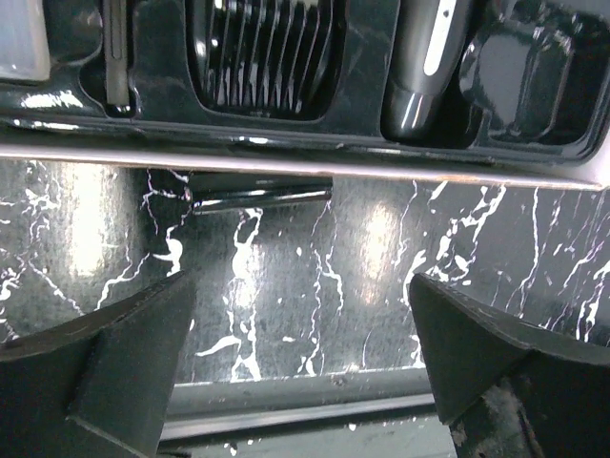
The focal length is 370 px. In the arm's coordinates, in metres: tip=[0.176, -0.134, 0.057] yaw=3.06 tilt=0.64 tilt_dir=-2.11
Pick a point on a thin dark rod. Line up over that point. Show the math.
Thin dark rod: at (257, 198)
Going straight down, the gripper lands at: (272, 242)
Error right in the picture ~ -0.009 m
Error up in the picture ~ 0.025 m
Picture right, in the arm's axes = (cos(yaw), sin(yaw)) = (cos(3.06), sin(3.06)) = (-0.997, 0.082)
Picture up, in the arm's axes = (-sin(yaw), cos(yaw)) = (-0.082, -0.997)
Move = error right * picture right + error up * picture up = -0.009 * (-0.997, 0.082) + 0.025 * (-0.082, -0.997) = (0.007, -0.026) m
New position = tip + move = (0.176, -0.134) + (0.007, -0.026) = (0.183, -0.160) m
Length of the move = sqrt(0.007**2 + (-0.026)**2) = 0.027 m
Lined up before moving (within 0.02 m)? 0.027 >= 0.02, so no
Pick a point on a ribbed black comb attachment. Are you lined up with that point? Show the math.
Ribbed black comb attachment: at (262, 57)
Going straight down, the gripper lands at: (272, 242)
Error right in the picture ~ -0.014 m
Error up in the picture ~ 0.081 m
Picture right, in the arm's axes = (cos(yaw), sin(yaw)) = (cos(3.06), sin(3.06)) = (-0.997, 0.082)
Picture up, in the arm's axes = (-sin(yaw), cos(yaw)) = (-0.082, -0.997)
Move = error right * picture right + error up * picture up = -0.014 * (-0.997, 0.082) + 0.081 * (-0.082, -0.997) = (0.007, -0.082) m
New position = tip + move = (0.176, -0.134) + (0.007, -0.082) = (0.183, -0.216) m
Length of the move = sqrt(0.007**2 + (-0.082)**2) = 0.082 m
Lined up (within 0.02 m)? 0.082 >= 0.02, so no
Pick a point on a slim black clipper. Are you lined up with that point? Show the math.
Slim black clipper: at (423, 67)
Going straight down, the gripper lands at: (272, 242)
Error right in the picture ~ 0.050 m
Error up in the picture ~ 0.081 m
Picture right, in the arm's axes = (cos(yaw), sin(yaw)) = (cos(3.06), sin(3.06)) = (-0.997, 0.082)
Picture up, in the arm's axes = (-sin(yaw), cos(yaw)) = (-0.082, -0.997)
Move = error right * picture right + error up * picture up = 0.050 * (-0.997, 0.082) + 0.081 * (-0.082, -0.997) = (-0.056, -0.077) m
New position = tip + move = (0.176, -0.134) + (-0.056, -0.077) = (0.120, -0.211) m
Length of the move = sqrt((-0.056)**2 + (-0.077)**2) = 0.095 m
Lined up (within 0.02 m)? 0.095 >= 0.02, so no
